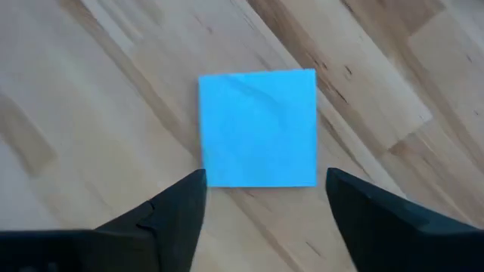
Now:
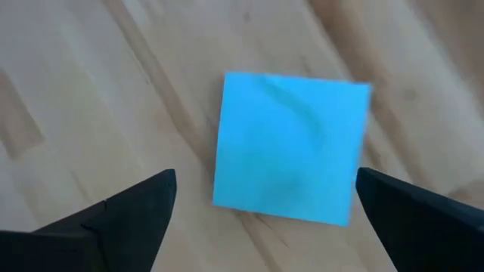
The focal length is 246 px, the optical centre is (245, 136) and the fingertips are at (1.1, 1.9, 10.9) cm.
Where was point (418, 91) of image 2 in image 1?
[352, 69]
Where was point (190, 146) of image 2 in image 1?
[178, 141]
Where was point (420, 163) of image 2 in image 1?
[366, 126]
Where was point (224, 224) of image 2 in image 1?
[217, 200]
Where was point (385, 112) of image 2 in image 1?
[331, 90]
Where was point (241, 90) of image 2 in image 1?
[214, 89]
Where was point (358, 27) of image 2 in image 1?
[297, 25]
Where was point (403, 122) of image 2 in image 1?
[346, 96]
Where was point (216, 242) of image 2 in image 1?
[213, 216]
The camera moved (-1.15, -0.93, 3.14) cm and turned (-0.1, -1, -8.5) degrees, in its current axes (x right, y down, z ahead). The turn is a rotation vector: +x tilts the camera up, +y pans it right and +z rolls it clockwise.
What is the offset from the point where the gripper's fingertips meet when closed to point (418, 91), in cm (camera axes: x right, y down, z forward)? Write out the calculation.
Match in image 1: (352, 69)
Lens distortion: small
Without the rotation = (352, 69) rotated by (0.1, 1, 8.5) degrees = (366, 85)
Disparity in x = 366 - 418 = -52 px
Pixels from centre = 366 - 245 = 121 px
Depth = (focal length · move right - pixels from centre · move ahead) / disparity = (246 · (-1.15) - 121 · 3.14) / (-52) = (-282.9 - 379.94) / (-52) = -662.84 / (-52) = 12.7 cm
Right of the camera = (x - centre x) · depth / focal length = (418 - 245) · 12.7 / 246 = 8.9 cm
Down from the camera = (y - centre y) · depth / focal length = (91 - 136) · 12.7 / 246 = -2.3 cm
From the fingertips = (right, down, depth) - fingertips = (8.9, -2.3, 12.7) - (1.1, 1.9, 10.9) = (7.8, -4.2, 1.8) cm
Between the fingers? no
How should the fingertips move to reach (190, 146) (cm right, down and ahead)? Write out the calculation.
Match in image 1: (178, 141)
Lens distortion: small
Without the rotation = (178, 141) rotated by (0.1, 1, 8.5) degrees = (183, 131)
Disparity in y = 131 - 146 = -15 px
Pixels from centre = 131 - 136 = -5 px
Depth = (focal length · move down - pixels from centre · move ahead) / disparity = (246 · (-0.93) - (-5) · 3.14) / (-15) = (-228.78 - (-15.7)) / (-15) = -213.08 / (-15) = 14.2 cm
Right of the camera = (x - centre x) · depth / focal length = (190 - 245) · 14.2 / 246 = -3.2 cm
Down from the camera = (y - centre y) · depth / focal length = (146 - 136) · 14.2 / 246 = 0.6 cm
From the fingertips = (right, down, depth) - fingertips = (-3.2, 0.6, 14.2) - (1.1, 1.9, 10.9) = (-4.3, -1.3, 3.3) cm
Between the fingers? no
